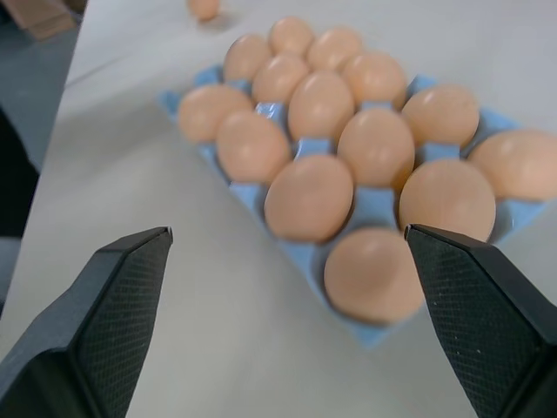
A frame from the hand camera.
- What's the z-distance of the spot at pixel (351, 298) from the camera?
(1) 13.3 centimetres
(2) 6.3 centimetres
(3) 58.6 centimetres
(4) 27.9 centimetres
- (1) 13.3 centimetres
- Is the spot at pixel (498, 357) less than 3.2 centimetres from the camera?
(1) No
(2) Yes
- (1) No
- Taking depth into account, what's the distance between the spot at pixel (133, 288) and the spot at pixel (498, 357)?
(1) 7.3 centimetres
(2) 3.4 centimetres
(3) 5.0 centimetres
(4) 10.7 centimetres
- (1) 7.3 centimetres
